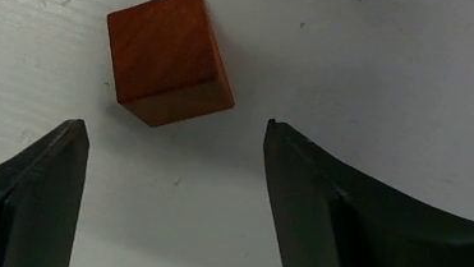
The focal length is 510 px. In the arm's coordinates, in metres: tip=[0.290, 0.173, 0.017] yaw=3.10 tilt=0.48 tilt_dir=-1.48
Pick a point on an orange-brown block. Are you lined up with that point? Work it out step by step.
Orange-brown block: at (168, 64)
Spot straight below the gripper: (175, 120)
Offset right in the image ~ -0.001 m
Offset up in the image ~ 0.022 m
Image right, in the arm's axes = (cos(yaw), sin(yaw)) = (cos(3.10), sin(3.10)) = (-0.999, 0.042)
Image up, in the arm's axes = (-sin(yaw), cos(yaw)) = (-0.042, -0.999)
Move = offset right * image right + offset up * image up = -0.001 * (-0.999, 0.042) + 0.022 * (-0.042, -0.999) = (0.000, -0.022) m
Target = tip + move = (0.290, 0.173) + (0.000, -0.022) = (0.290, 0.151) m
Distance to move = sqrt(0.000**2 + (-0.022)**2) = 0.022 m
Lined up (within 0.02 m)? 0.022 >= 0.02, so no
